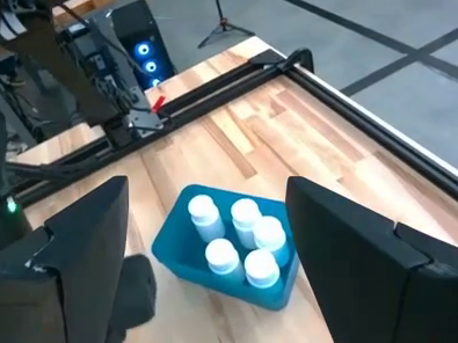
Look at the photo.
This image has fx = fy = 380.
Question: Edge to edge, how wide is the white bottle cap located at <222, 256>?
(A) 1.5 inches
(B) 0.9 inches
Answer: (A)

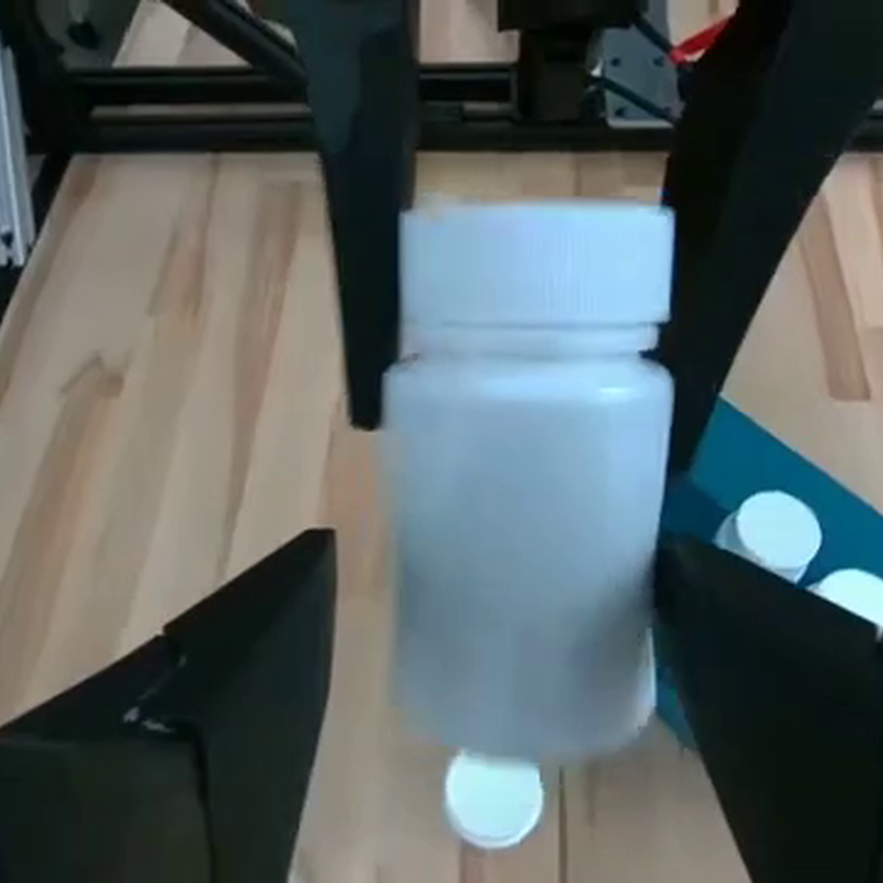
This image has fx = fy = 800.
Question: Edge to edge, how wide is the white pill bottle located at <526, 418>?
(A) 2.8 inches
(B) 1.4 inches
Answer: (B)

